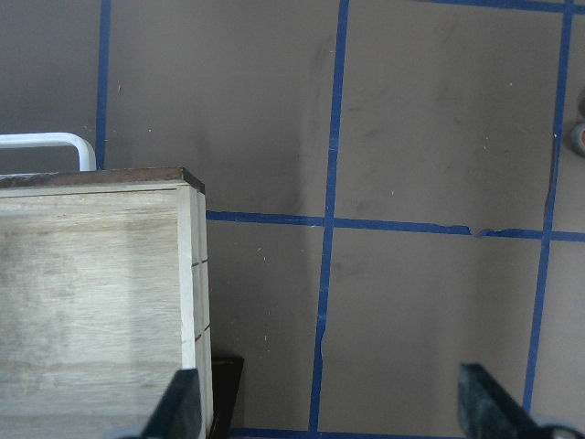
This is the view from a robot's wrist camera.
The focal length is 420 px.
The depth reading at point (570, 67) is 44.7 centimetres.
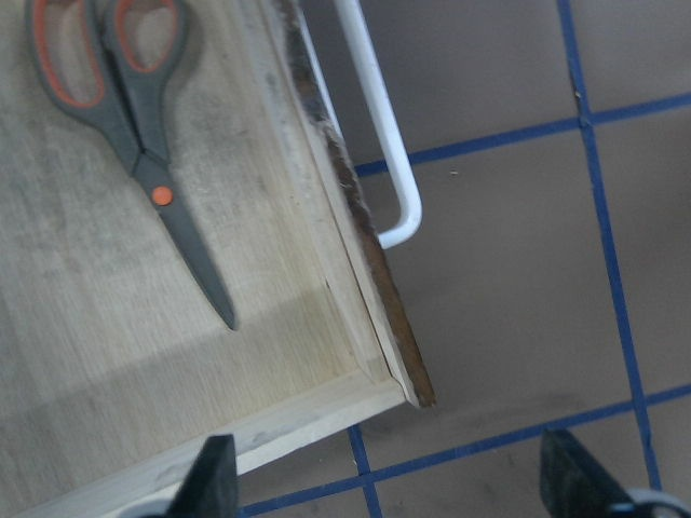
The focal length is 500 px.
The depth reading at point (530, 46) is 39.2 centimetres.
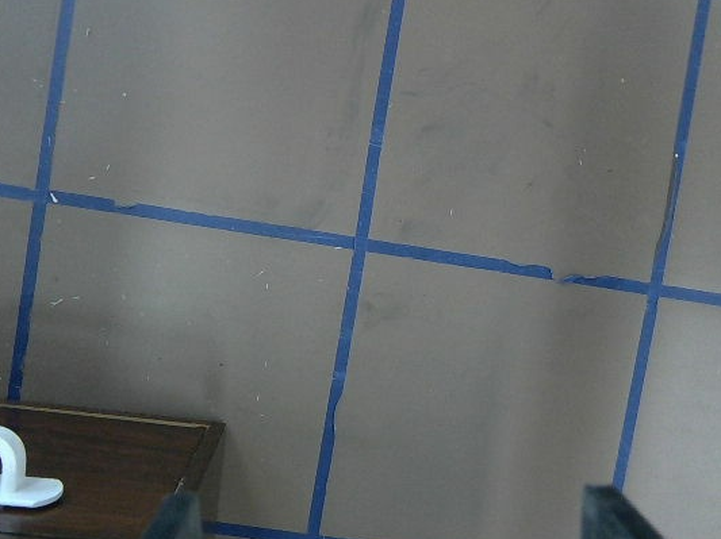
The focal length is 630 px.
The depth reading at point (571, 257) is 50.3 centimetres.
